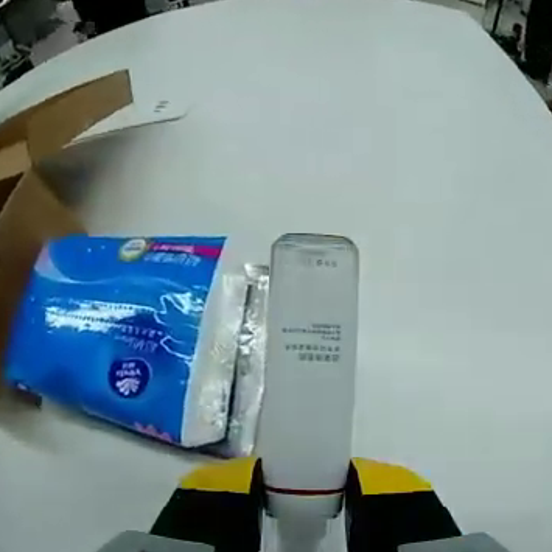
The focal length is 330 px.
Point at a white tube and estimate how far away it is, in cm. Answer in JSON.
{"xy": [308, 355], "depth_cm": 9.8}
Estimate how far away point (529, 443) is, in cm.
15.3
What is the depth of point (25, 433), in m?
0.182
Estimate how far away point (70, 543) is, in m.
0.150
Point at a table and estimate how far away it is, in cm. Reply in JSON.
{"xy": [456, 215], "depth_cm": 21.5}
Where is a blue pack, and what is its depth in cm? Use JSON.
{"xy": [122, 331], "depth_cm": 12.8}
